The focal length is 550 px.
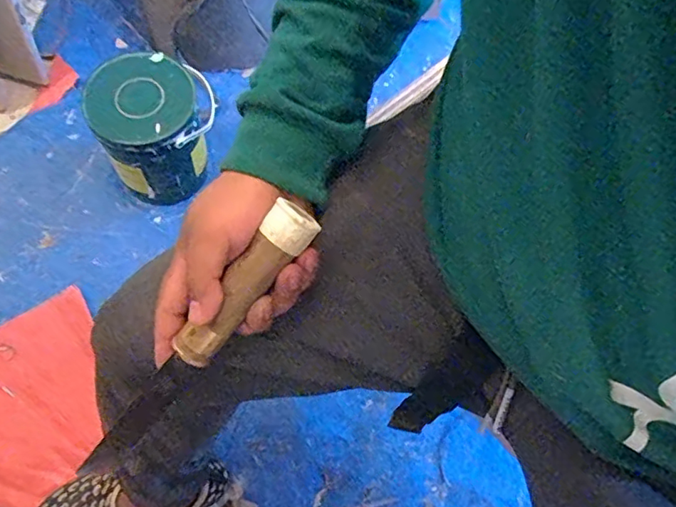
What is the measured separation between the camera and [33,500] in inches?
31.11

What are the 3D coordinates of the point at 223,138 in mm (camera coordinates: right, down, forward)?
(-223, -221, 1050)

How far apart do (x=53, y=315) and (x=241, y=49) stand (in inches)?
23.37

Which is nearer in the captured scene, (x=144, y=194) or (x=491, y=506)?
(x=491, y=506)

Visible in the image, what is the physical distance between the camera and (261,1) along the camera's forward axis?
0.919m

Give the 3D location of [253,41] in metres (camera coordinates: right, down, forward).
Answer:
(-0.164, -0.404, 1.046)

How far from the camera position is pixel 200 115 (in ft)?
2.817

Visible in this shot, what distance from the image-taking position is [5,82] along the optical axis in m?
1.055

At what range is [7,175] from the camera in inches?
38.43

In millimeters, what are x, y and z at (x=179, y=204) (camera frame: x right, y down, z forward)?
(-296, -90, 1005)

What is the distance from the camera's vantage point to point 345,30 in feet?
1.208

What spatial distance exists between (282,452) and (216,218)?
59.4 centimetres

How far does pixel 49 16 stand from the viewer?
1068mm

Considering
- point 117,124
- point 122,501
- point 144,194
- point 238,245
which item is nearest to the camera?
point 238,245

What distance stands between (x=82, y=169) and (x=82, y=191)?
0.147 feet

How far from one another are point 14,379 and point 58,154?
40.9cm

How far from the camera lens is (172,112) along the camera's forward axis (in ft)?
2.755

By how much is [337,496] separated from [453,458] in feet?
0.631

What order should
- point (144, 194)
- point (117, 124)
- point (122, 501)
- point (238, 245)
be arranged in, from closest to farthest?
point (238, 245) < point (122, 501) < point (117, 124) < point (144, 194)

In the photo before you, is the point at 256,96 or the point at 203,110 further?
the point at 203,110

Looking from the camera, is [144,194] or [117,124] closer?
[117,124]

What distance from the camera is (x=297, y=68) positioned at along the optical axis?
366mm

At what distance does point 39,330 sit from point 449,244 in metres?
0.788
